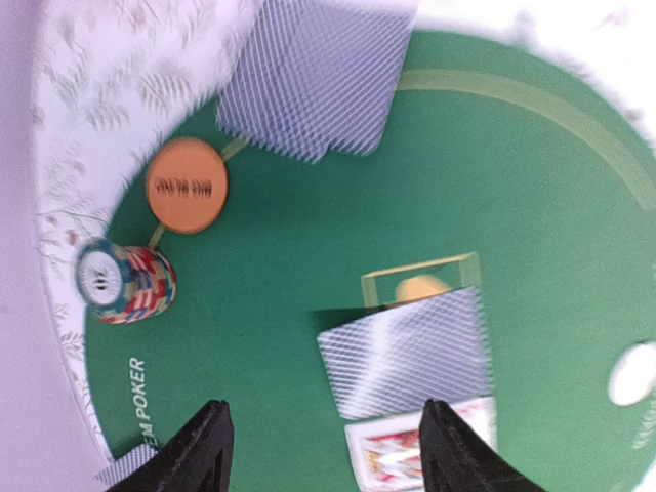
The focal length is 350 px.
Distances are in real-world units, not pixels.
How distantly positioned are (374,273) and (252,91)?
113 millimetres

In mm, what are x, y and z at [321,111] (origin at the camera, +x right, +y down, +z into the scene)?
(-2, -65, 165)

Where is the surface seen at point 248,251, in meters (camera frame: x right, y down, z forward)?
(-0.041, 0.005, 0.185)

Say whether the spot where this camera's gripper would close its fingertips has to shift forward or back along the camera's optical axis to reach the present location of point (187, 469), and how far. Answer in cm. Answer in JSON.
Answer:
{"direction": "back", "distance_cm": 3.4}

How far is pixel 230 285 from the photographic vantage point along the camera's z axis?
0.19 m

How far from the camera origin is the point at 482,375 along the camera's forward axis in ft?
0.59

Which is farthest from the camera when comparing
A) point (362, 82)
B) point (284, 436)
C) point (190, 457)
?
point (284, 436)

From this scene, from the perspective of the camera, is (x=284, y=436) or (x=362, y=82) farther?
(x=284, y=436)

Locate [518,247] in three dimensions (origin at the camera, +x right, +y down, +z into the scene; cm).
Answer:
(10.7, 0.3, 17.4)

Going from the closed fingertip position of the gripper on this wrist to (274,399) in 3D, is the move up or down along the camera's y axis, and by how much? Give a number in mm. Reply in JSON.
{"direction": "down", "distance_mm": 41}

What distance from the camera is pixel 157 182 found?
0.597 feet

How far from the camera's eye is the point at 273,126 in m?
0.17

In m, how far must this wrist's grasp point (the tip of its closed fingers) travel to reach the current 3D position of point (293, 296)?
0.10

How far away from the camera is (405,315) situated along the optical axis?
180 mm

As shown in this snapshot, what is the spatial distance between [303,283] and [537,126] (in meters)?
0.16

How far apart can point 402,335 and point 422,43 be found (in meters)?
0.16

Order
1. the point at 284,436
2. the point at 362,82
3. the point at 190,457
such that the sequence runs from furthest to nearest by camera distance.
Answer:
the point at 284,436
the point at 362,82
the point at 190,457

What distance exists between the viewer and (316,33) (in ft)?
0.55

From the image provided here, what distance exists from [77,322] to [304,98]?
212 millimetres

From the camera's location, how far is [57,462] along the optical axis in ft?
0.61

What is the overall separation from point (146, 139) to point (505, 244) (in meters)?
0.22

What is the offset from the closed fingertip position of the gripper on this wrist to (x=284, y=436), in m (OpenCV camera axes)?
(-0.025, 0.068, 0.098)

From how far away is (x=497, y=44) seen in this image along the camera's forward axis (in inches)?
6.56

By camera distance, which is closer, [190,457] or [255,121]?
[190,457]

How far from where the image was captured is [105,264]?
14.9 cm
